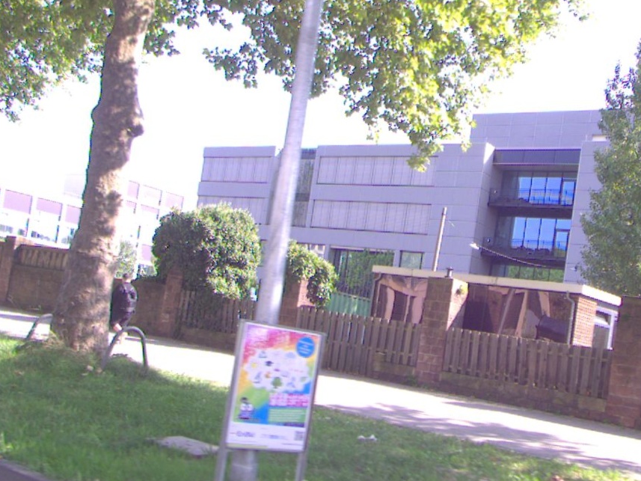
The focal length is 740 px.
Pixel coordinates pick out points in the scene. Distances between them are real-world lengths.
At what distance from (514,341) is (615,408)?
8.58ft

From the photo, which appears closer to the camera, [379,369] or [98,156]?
[98,156]

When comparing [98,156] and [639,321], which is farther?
[639,321]

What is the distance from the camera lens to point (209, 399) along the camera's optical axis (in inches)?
390

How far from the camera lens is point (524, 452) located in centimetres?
908

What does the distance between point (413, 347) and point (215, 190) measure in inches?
2349

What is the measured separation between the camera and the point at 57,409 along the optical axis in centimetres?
818

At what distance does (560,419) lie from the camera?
544 inches

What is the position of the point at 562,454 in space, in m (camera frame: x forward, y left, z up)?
(9.08, -3.14, -2.67)

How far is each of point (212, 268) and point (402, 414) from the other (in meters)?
11.9

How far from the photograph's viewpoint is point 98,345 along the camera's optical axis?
11.1 meters

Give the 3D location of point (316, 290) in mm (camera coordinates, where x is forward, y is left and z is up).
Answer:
(20400, 90, -1330)

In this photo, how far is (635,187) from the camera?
2471cm

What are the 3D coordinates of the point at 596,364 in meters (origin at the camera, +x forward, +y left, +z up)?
(14.45, -5.68, -2.44)

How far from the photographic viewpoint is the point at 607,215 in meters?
24.4

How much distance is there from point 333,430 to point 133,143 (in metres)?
5.24

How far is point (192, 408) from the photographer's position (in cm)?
915

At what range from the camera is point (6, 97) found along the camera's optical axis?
94.3 feet

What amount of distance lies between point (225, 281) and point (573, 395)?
11.5 m

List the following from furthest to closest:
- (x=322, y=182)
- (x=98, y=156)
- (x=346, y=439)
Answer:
(x=322, y=182) > (x=98, y=156) > (x=346, y=439)

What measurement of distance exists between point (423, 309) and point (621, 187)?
13.2 metres

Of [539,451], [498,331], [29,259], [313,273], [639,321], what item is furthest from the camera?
[29,259]

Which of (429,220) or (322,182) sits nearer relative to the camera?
(429,220)
